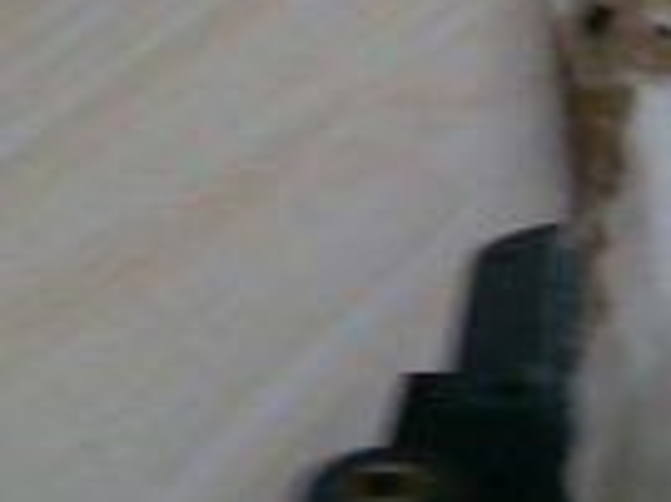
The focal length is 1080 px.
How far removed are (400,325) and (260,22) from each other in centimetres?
6.4

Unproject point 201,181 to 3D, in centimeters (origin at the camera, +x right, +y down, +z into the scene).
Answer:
(-2.0, -1.1, 17.6)

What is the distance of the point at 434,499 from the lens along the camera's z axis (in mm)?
70

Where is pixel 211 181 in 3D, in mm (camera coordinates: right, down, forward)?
(-18, -11, 176)

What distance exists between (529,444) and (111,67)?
0.438 feet

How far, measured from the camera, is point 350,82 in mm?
182

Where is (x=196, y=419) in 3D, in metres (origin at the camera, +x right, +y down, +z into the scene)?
(-0.018, 0.023, 0.156)

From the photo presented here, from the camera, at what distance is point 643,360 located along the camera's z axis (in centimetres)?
14.1

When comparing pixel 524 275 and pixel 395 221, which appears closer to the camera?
pixel 524 275

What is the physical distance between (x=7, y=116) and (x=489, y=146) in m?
0.079

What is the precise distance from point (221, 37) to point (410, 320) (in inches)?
2.53

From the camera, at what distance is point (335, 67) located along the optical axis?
18.4 centimetres

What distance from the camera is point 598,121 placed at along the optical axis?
16.3cm

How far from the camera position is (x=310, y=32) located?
0.188m

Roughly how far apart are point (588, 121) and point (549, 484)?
3.85 inches

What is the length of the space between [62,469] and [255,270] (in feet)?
0.123

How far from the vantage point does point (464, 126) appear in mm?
173

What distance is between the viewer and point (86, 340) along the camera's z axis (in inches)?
6.53

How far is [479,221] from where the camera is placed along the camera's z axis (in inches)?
6.45
